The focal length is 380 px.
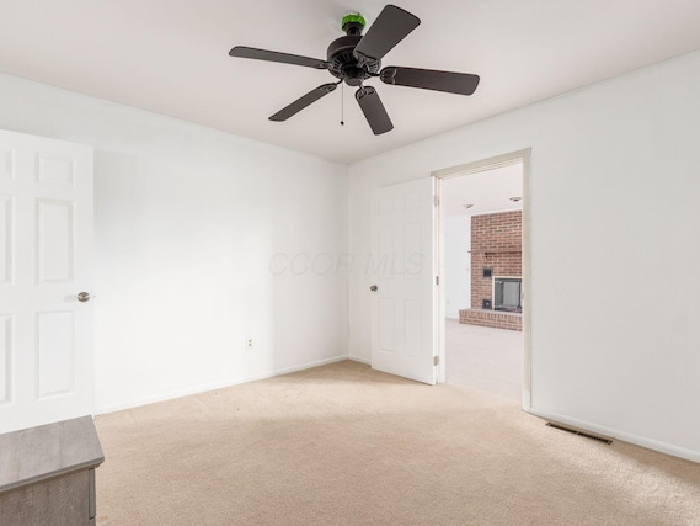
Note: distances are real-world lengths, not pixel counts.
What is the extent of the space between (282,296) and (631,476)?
3.15m

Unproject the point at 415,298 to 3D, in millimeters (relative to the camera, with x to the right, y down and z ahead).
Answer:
(672, 367, 3881)

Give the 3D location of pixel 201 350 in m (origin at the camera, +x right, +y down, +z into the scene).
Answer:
(-1.38, 0.81, 3.46)

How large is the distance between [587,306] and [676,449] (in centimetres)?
97

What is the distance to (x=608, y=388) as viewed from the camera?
262cm

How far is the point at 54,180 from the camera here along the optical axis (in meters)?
2.52

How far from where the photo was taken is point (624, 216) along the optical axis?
8.39ft

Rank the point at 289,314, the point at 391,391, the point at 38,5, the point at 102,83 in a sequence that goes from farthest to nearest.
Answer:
the point at 289,314
the point at 391,391
the point at 102,83
the point at 38,5

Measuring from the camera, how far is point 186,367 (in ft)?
11.0

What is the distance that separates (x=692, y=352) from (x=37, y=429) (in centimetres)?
336

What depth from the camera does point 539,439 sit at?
256 centimetres

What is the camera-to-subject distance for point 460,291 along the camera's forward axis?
8452 millimetres

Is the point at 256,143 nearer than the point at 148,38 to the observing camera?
No

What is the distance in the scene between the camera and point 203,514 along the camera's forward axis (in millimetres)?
1778

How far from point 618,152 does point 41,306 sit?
4.02 m

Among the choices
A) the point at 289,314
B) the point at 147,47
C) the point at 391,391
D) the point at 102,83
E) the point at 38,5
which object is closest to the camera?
the point at 38,5

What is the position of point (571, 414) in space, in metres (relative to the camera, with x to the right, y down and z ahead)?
(1.64, 1.12, 2.79)

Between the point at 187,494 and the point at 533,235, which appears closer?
the point at 187,494

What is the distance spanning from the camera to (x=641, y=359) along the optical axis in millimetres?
2486

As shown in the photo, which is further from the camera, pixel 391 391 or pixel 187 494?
pixel 391 391

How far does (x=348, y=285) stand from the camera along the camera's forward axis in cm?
473

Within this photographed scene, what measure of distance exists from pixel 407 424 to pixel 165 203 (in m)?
2.70

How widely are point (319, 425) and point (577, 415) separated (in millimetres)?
1892
